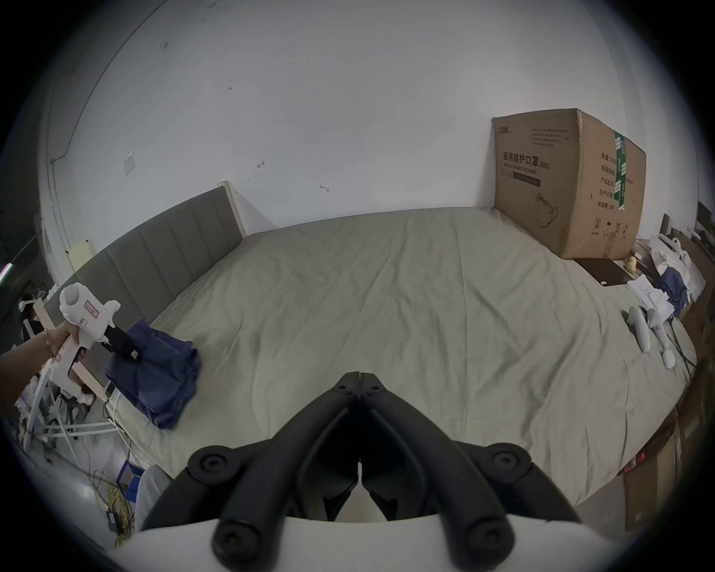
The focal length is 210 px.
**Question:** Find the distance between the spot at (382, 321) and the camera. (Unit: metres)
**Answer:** 0.415 metres

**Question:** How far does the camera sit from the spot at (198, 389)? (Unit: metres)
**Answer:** 0.318 metres

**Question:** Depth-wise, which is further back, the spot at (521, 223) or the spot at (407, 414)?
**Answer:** The spot at (521, 223)

